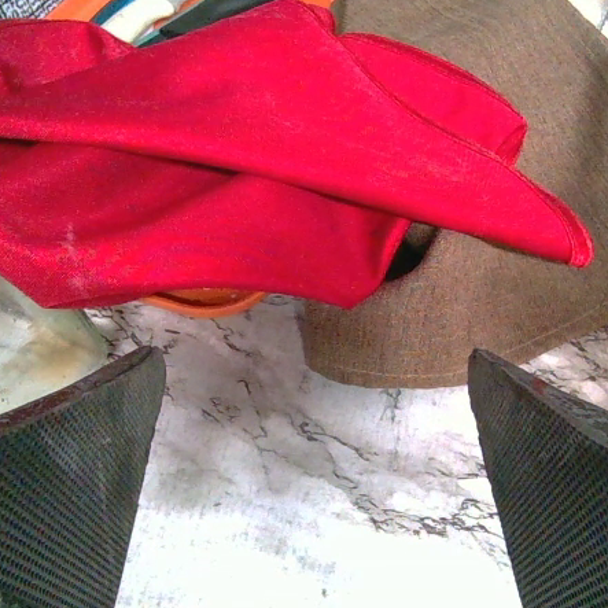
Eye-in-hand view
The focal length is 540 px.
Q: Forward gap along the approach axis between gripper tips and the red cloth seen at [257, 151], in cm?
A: It's 7.2cm.
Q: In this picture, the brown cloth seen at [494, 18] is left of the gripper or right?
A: Pretty sure it's right.
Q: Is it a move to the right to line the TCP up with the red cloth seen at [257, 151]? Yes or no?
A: No
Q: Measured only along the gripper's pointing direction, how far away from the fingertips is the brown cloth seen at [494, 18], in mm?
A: Approx. 214mm.
